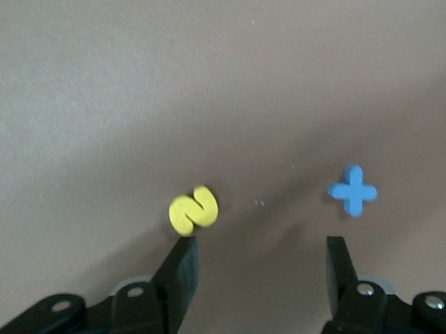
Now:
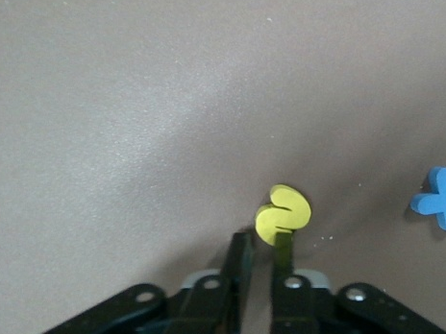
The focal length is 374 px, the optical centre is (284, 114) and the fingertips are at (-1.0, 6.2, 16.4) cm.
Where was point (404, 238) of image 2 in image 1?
[317, 214]
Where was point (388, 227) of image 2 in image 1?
[307, 205]
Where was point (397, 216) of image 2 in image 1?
[316, 196]
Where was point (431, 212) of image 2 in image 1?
[341, 198]
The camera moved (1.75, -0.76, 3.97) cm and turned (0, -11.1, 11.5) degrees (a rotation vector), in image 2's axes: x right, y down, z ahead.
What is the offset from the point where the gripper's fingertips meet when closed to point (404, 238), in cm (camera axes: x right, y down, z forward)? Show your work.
In image 1: (317, 214)
Lens distortion: small
Without the rotation = (317, 214) rotated by (0, 11.1, -11.5) degrees = (412, 202)
Shift in y = 202 - 238 = -36 px
Pixels from centre = 202 - 114 = 88 px
Depth = (focal length · move down - pixels from centre · move ahead) / shift = (374 · (-0.76) - 88 · 3.97) / (-36) = (-284.24 - 349.36) / (-36) = -633.6 / (-36) = 17.6 cm
Right of the camera = (x - centre x) · depth / focal length = (404 - 284) · 17.6 / 374 = 5.6 cm
Down from the camera = (y - centre y) · depth / focal length = (238 - 114) · 17.6 / 374 = 5.8 cm
From the fingertips = (right, down, depth) - fingertips = (5.6, 5.8, 17.6) - (-1.0, 6.2, 16.4) = (6.6, -0.4, 1.2) cm
Is that point where the fingertips would close? no
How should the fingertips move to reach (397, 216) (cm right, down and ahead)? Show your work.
In image 1: (316, 196)
Lens distortion: small
Without the rotation = (316, 196) rotated by (0, 11.1, -11.5) degrees = (407, 184)
Shift in y = 184 - 216 = -32 px
Pixels from centre = 184 - 114 = 70 px
Depth = (focal length · move down - pixels from centre · move ahead) / shift = (374 · (-0.76) - 70 · 3.97) / (-32) = (-284.24 - 277.9) / (-32) = -562.14 / (-32) = 17.6 cm
Right of the camera = (x - centre x) · depth / focal length = (397 - 284) · 17.6 / 374 = 5.3 cm
Down from the camera = (y - centre y) · depth / focal length = (216 - 114) · 17.6 / 374 = 4.8 cm
From the fingertips = (right, down, depth) - fingertips = (5.3, 4.8, 17.6) - (-1.0, 6.2, 16.4) = (6.3, -1.4, 1.2) cm
Is that point where the fingertips would close? no
